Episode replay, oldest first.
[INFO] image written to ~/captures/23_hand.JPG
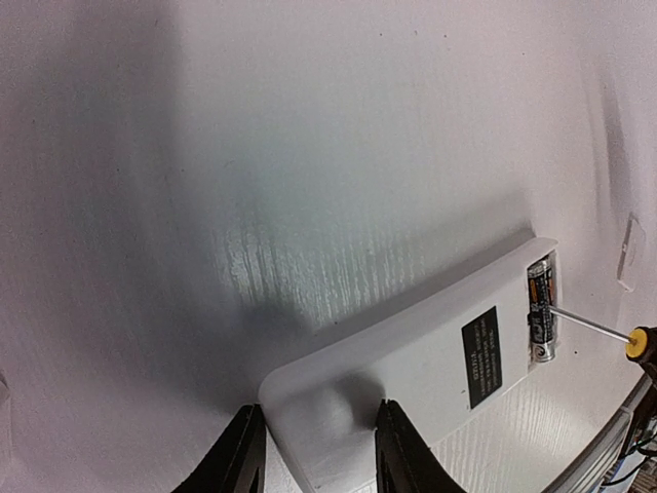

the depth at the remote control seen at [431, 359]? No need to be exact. Judging by eye, the remote control seen at [431, 359] is 0.10 meters from the camera.
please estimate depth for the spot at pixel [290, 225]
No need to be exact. The spot at pixel [290, 225] sits 0.09 meters from the camera.
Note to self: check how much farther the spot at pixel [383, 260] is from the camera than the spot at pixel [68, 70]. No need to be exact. The difference in camera distance, the spot at pixel [383, 260] minus the spot at pixel [68, 70], is 0.04 meters.
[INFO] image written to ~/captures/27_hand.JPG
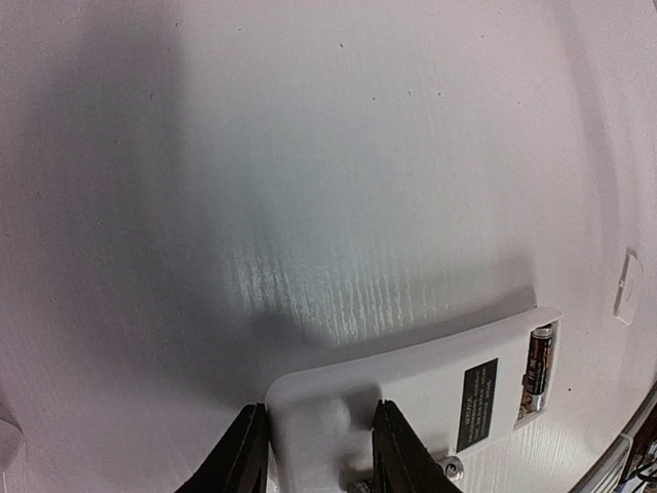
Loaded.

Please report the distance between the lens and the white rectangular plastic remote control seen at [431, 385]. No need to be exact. From the viewpoint of this photo, the white rectangular plastic remote control seen at [431, 385] is 0.10 meters away.
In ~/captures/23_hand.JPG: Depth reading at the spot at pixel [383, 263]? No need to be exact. Judging by eye, the spot at pixel [383, 263] is 0.11 meters from the camera.
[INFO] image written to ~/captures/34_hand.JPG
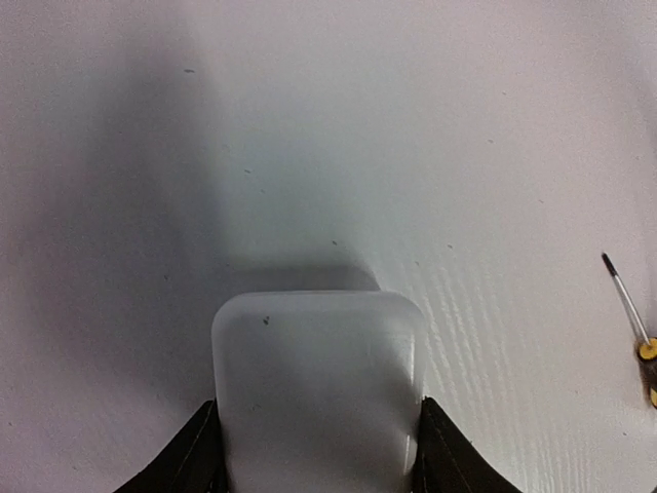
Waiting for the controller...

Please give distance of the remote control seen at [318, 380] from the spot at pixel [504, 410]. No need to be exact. The real-world distance between the remote control seen at [318, 380] and the spot at pixel [504, 410] is approximately 0.09 meters.
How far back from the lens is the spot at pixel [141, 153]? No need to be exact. The spot at pixel [141, 153] sits 0.10 meters from the camera.
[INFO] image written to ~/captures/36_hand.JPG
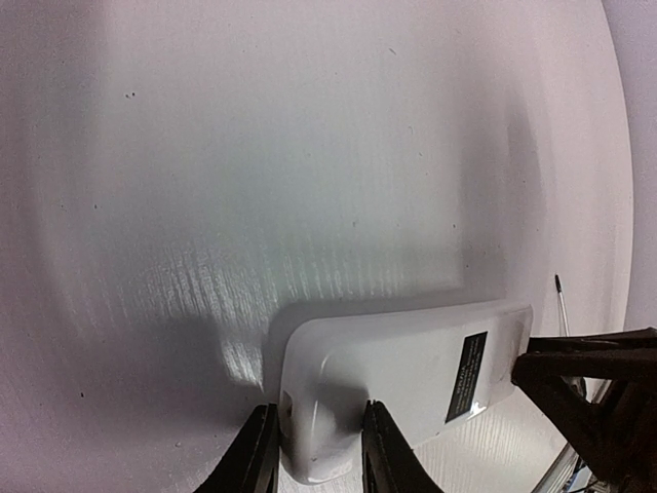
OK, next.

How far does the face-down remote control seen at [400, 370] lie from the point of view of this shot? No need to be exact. Relative to the camera, the face-down remote control seen at [400, 370] sits at a depth of 0.10 meters.
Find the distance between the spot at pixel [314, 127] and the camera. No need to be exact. The spot at pixel [314, 127] lies at roughly 0.10 meters from the camera.
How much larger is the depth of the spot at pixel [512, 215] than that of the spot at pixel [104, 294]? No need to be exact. From the camera, the spot at pixel [512, 215] is more distant than the spot at pixel [104, 294] by 0.09 meters.
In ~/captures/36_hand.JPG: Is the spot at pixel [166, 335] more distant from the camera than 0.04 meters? yep
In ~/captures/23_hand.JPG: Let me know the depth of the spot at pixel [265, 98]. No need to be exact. From the lens, the spot at pixel [265, 98] is about 0.09 meters away.
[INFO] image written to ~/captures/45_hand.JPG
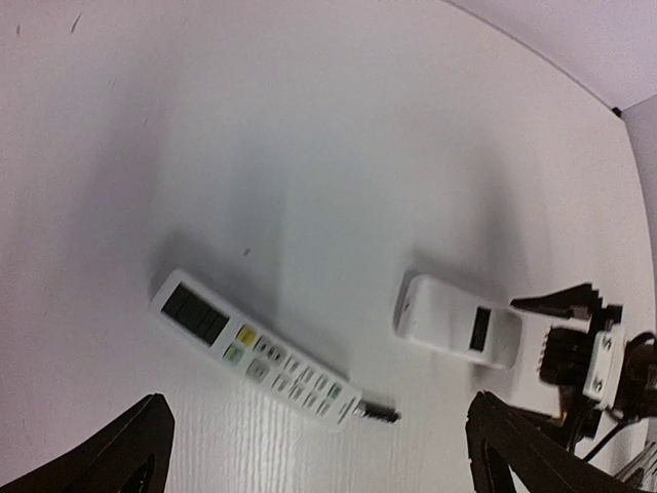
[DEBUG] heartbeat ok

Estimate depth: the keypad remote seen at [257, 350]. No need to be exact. The scene depth at the keypad remote seen at [257, 350] is 0.21 meters.
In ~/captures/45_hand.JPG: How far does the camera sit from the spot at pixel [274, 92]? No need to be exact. Measured from the camera, the spot at pixel [274, 92] is 0.27 meters away.
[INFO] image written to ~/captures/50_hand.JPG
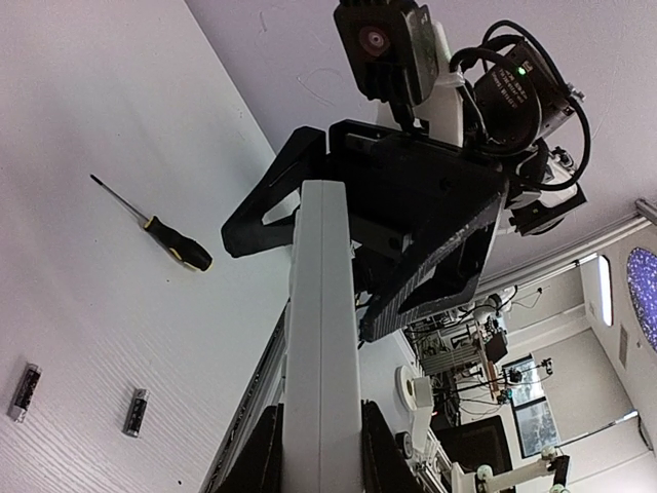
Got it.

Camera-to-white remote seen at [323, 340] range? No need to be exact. The depth of the white remote seen at [323, 340] is 0.09 meters.
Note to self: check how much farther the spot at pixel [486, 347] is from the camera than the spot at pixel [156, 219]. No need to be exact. The distance from the camera to the spot at pixel [486, 347] exceeds that to the spot at pixel [156, 219] by 2.49 meters.
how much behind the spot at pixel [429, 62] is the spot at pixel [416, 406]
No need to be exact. Subtracting the depth of the spot at pixel [429, 62] from that of the spot at pixel [416, 406] gives 0.64 meters.
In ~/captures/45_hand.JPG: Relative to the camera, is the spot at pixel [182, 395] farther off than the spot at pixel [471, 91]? nope
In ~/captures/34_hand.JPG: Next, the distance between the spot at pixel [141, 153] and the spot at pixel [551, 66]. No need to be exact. From the spot at pixel [141, 153] to the spot at pixel [551, 66] it is 0.18 meters.
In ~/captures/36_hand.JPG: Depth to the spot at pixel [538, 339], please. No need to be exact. The spot at pixel [538, 339] lies at roughly 0.15 meters from the camera.
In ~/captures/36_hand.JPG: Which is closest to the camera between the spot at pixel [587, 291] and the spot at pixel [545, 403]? Weighing the spot at pixel [587, 291] against the spot at pixel [545, 403] for camera distance, the nearer is the spot at pixel [545, 403].
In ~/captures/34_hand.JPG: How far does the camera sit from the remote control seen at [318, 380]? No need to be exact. Seen from the camera, the remote control seen at [318, 380] lies at a depth of 0.08 meters.
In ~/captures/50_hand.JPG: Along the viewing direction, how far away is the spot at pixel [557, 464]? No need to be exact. The distance from the camera to the spot at pixel [557, 464] comes out to 0.67 meters.
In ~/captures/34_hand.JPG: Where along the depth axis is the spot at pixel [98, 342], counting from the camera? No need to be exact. Looking through the camera, the spot at pixel [98, 342] is about 0.09 meters away.
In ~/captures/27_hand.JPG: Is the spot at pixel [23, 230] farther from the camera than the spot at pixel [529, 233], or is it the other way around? Comparing how far the spot at pixel [23, 230] and the spot at pixel [529, 233] are from the camera, the farther is the spot at pixel [529, 233].
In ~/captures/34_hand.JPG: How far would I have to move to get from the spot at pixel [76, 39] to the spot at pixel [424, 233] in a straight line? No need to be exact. From the spot at pixel [76, 39] to the spot at pixel [424, 233] it is 0.14 meters.
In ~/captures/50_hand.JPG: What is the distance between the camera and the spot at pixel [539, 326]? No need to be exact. Along the camera's viewing axis, the spot at pixel [539, 326] is 5.10 meters out.
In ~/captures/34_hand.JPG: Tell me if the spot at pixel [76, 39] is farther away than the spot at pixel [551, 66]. nope
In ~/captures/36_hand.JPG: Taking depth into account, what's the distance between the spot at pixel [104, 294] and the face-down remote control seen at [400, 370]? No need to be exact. The distance separating the spot at pixel [104, 294] and the face-down remote control seen at [400, 370] is roughly 0.08 meters.
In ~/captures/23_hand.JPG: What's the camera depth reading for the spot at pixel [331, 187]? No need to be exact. The depth of the spot at pixel [331, 187] is 0.10 meters.
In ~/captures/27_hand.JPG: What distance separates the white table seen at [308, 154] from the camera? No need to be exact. The white table seen at [308, 154] has a depth from the camera of 0.10 meters.
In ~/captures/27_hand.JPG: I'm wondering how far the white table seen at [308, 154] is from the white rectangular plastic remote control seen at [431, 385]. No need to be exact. Going straight from the white rectangular plastic remote control seen at [431, 385] to the white table seen at [308, 154] covers 0.08 meters.
